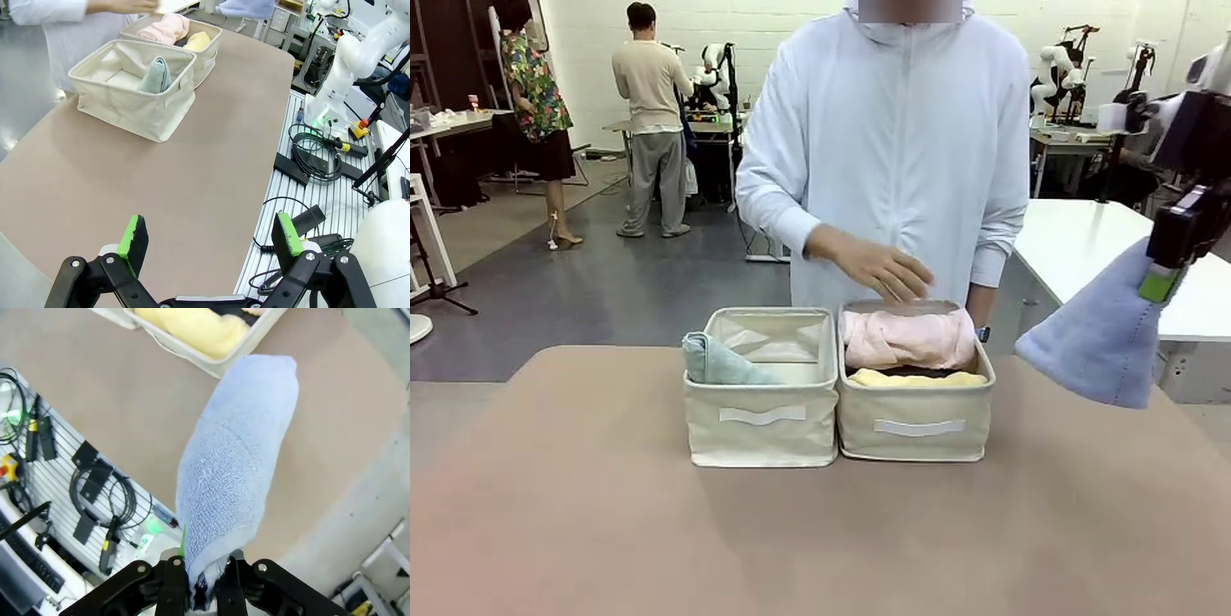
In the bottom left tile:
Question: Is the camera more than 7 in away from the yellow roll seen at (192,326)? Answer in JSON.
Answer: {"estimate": true}

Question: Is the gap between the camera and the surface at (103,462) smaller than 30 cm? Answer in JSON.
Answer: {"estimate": false}

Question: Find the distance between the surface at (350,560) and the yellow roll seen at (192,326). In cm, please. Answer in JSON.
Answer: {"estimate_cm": 191.3}

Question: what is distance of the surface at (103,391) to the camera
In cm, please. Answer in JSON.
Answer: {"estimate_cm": 47.2}

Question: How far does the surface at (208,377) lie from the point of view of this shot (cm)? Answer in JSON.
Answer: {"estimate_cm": 44.3}

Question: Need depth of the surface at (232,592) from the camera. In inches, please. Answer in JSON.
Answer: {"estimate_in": 3.3}

